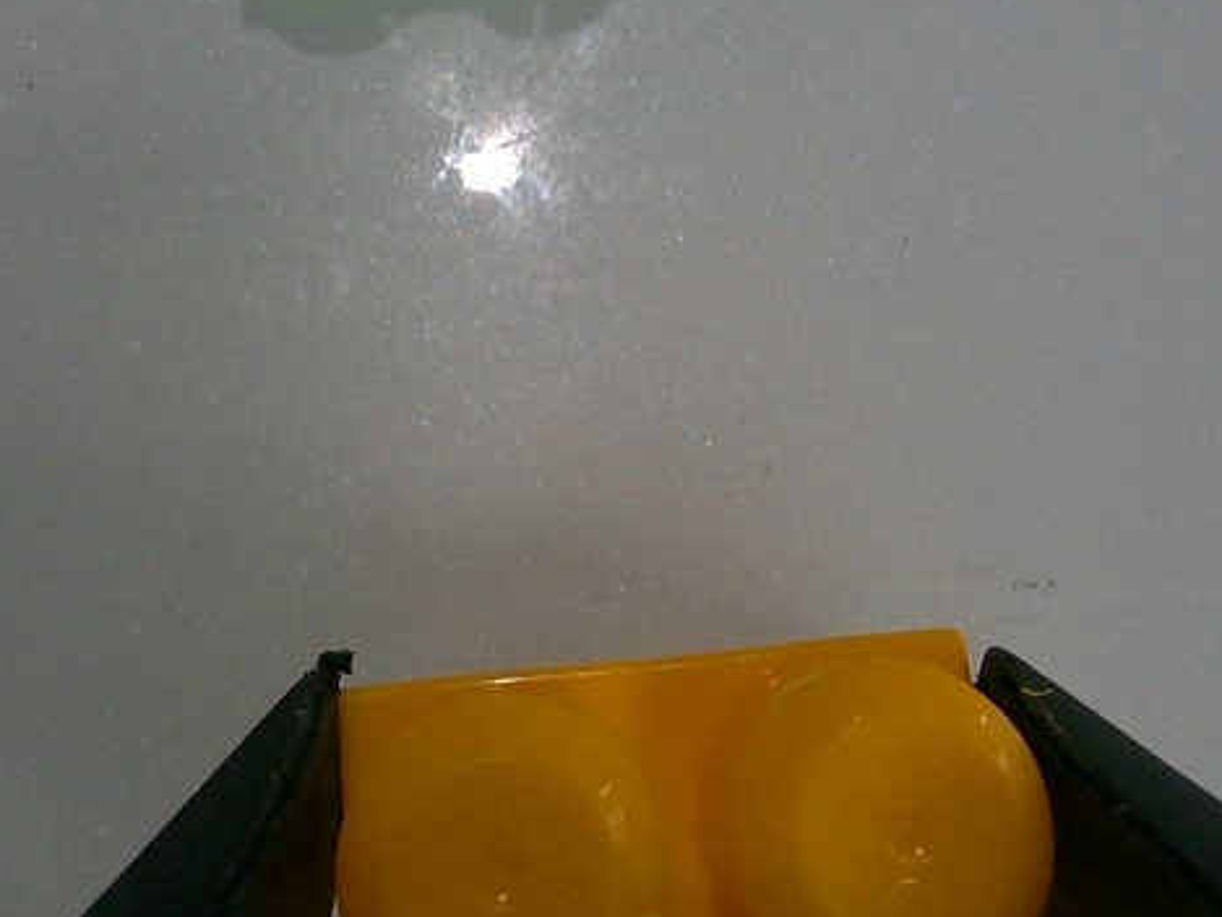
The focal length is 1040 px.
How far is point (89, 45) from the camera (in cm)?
16.5
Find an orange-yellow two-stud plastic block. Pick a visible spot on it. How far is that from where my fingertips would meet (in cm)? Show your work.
Where the fingertips would meet: at (628, 659), depth: about 10.2 cm
Orange-yellow two-stud plastic block: at (574, 840), depth: about 8.1 cm
Ahead = object depth - fingertip depth = 8.1 - 10.2 = -2.1 cm
Right of the fingertips: about -0.6 cm
Down from the fingertips: about 1.0 cm
Straight-line distance = sqrt(ahead^2 + right^2 + down^2) = sqrt((-2.1)^2 + (-0.6)^2 + 1.0^2) = 2.4 cm
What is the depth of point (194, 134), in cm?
16.1
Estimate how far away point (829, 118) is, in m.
0.163
